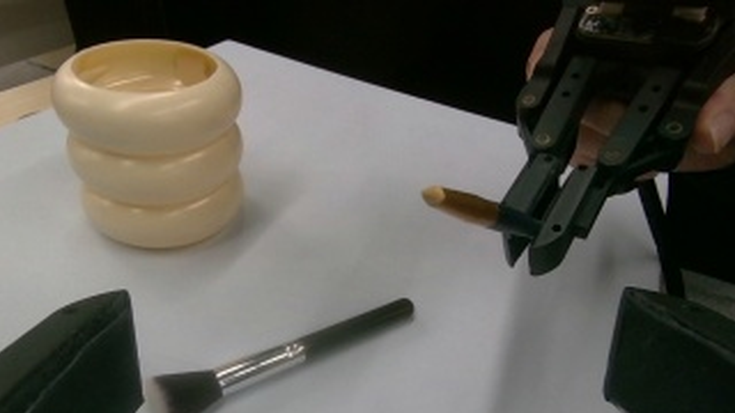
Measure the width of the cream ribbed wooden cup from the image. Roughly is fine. Somewhere near 95 millimetres.
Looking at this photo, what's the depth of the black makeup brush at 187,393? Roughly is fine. Depth: 218 millimetres.
